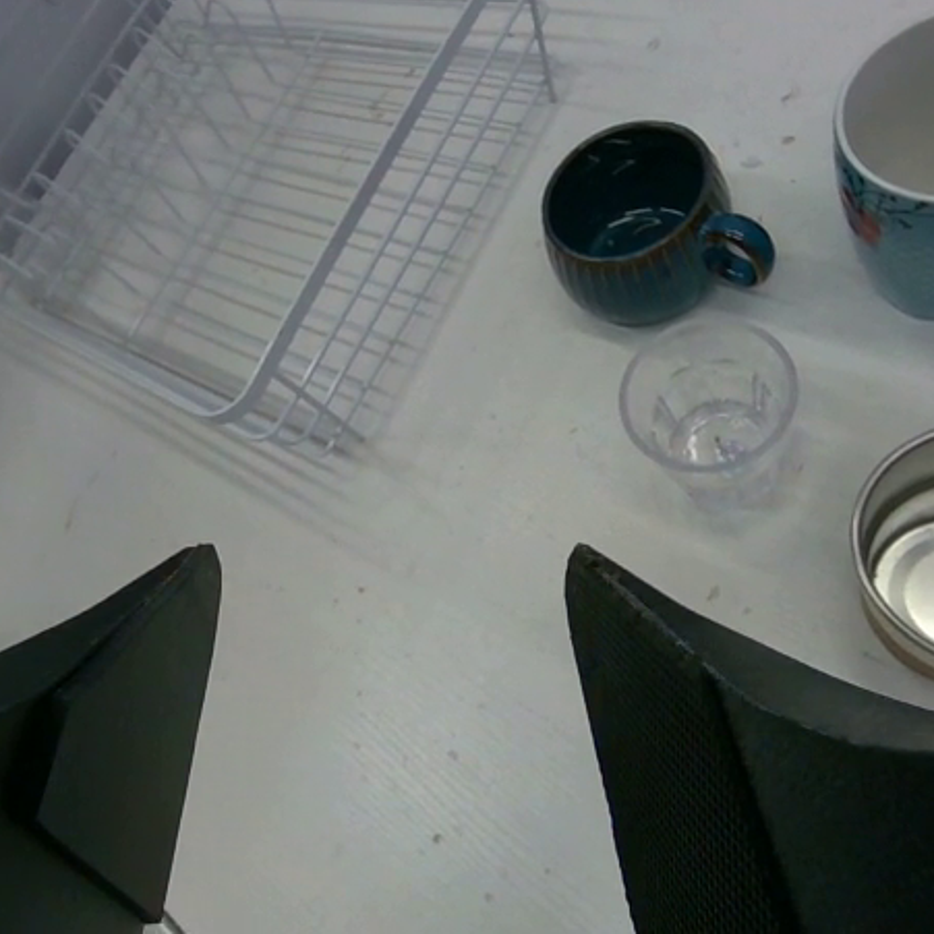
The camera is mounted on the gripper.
Is the dish rack at x=228, y=197 nearer to the camera than the cup at x=653, y=168, or the other way round?
the cup
how far away is the dish rack at x=228, y=197 from the cup at x=653, y=168
roughly 312 millimetres
Edge to edge, how wide is the cup at x=653, y=168?
roughly 78 millimetres
